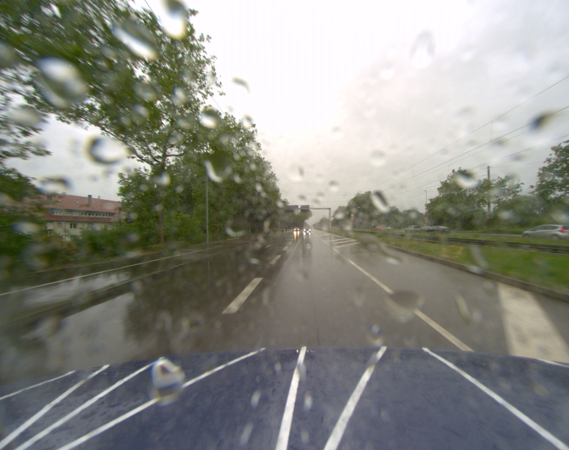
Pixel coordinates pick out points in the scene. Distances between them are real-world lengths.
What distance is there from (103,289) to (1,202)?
179 inches

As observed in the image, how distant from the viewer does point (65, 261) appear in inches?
393

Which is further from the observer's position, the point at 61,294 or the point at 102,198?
the point at 102,198

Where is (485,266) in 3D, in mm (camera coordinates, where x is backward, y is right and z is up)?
(-6467, 5947, -1230)

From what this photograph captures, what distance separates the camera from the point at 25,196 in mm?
8071

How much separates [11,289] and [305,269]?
29.9ft

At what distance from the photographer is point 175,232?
66.3ft

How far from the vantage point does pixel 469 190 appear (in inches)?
1771

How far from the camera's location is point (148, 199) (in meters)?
17.9

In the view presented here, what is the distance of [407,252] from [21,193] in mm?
14598

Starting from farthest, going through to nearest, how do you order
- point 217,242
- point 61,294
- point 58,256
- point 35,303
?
1. point 217,242
2. point 58,256
3. point 61,294
4. point 35,303

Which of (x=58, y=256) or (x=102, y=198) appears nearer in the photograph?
(x=58, y=256)

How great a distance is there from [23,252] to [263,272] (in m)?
8.53

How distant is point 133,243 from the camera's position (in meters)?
13.7

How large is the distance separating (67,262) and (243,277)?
714 centimetres

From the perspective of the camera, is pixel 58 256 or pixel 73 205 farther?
pixel 73 205

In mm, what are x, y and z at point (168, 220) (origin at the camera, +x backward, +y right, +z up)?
(-17386, -7995, 256)

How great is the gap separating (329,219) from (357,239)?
122ft

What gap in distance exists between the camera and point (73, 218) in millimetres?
57663

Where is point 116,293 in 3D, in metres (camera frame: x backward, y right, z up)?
(-6.62, -4.36, -1.80)

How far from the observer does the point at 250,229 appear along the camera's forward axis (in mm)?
40732

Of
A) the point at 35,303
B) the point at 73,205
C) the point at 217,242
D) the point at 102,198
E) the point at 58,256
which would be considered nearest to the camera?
the point at 35,303

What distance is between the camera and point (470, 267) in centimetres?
682
